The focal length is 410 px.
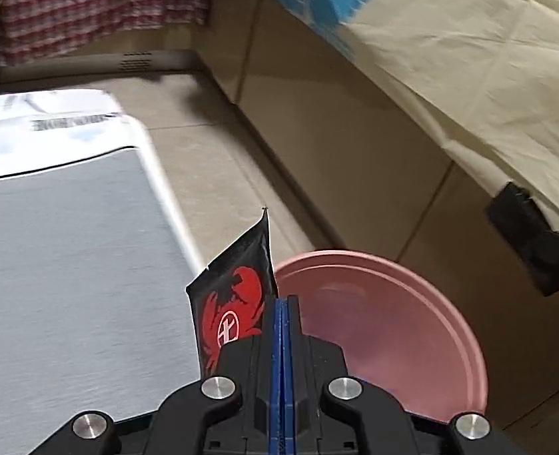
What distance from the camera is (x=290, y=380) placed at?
8.9 cm

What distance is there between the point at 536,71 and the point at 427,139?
0.20m

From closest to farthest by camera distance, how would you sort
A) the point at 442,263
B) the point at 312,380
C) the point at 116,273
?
the point at 312,380 < the point at 116,273 < the point at 442,263

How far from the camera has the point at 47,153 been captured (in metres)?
0.38

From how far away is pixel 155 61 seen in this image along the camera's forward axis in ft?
3.99

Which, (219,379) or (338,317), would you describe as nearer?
(219,379)

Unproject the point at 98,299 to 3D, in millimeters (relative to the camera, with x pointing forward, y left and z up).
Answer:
(283, 135, -55)

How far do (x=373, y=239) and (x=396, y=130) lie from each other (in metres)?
0.18

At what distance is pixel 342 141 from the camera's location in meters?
0.67

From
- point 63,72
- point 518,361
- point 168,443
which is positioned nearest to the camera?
point 168,443

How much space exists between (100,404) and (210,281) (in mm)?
141

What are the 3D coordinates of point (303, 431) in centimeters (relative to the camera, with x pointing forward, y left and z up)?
(7.2, -0.5, -4.0)

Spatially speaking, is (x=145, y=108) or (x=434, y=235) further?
(x=145, y=108)

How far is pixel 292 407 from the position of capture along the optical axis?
80 millimetres

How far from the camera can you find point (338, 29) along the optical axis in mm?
521

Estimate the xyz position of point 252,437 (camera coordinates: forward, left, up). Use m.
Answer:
(0.071, 0.005, -0.040)

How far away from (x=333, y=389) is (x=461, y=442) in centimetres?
2.9

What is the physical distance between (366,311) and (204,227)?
1.451ft

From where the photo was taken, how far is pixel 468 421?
0.07m

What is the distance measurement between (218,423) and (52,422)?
208mm

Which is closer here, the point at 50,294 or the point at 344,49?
the point at 50,294

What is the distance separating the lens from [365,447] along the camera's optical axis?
64 millimetres

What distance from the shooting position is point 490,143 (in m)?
0.36
